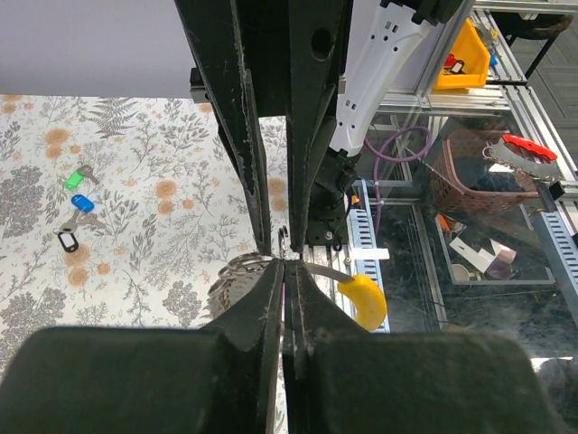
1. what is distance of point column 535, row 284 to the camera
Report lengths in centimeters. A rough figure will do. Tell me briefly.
The camera depth at point column 535, row 284 is 60 cm.
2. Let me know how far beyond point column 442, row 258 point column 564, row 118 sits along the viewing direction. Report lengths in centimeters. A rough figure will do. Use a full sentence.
Point column 564, row 118 is farther from the camera than point column 442, row 258 by 150 cm.
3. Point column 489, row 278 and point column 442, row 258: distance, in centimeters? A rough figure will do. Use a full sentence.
The distance from point column 489, row 278 to point column 442, row 258 is 8 cm.
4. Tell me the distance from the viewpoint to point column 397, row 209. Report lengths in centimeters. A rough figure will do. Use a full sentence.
The camera's distance to point column 397, row 209 comes out to 66 cm.
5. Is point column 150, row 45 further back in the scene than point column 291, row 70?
Yep
